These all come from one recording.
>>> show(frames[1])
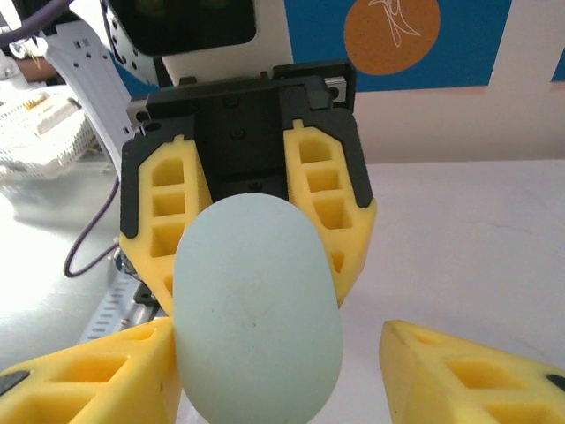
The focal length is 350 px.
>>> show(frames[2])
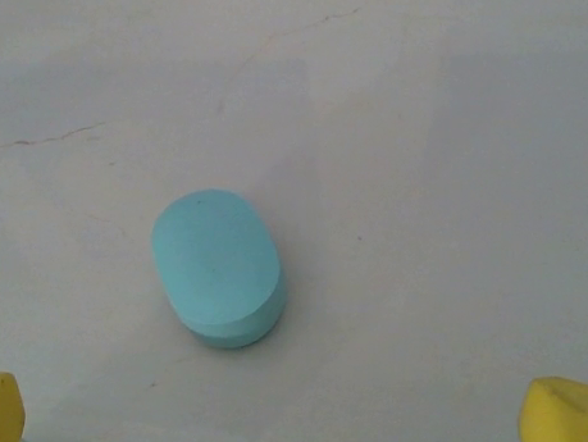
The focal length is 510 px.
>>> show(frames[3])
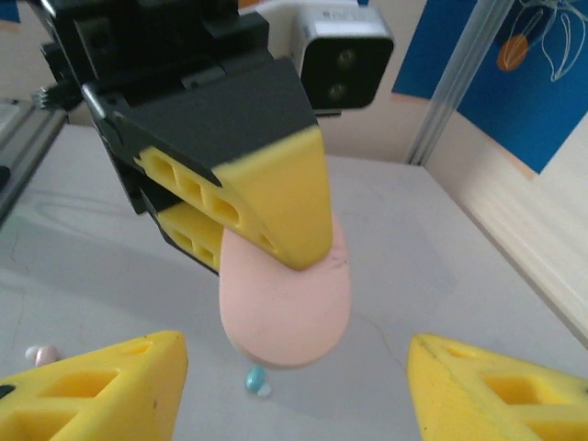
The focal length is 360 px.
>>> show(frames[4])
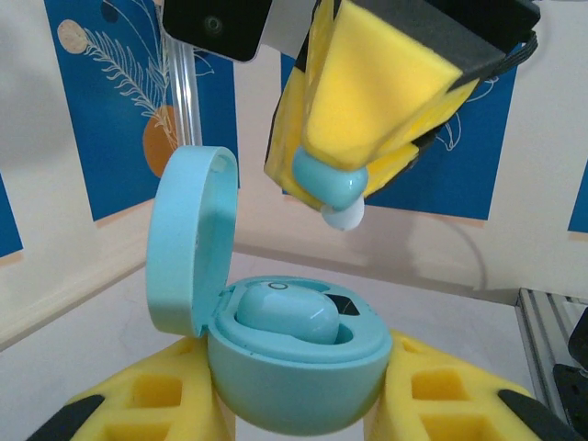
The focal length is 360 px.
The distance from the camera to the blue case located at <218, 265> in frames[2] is 167 mm.
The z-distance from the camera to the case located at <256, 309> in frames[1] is 81 mm.
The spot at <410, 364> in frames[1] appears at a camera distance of 74 mm.
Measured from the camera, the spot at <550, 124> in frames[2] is 230 mm away.
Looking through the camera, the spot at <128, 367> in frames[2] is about 174 mm away.
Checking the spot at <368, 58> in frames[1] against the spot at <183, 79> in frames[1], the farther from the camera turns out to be the spot at <368, 58> in frames[1].
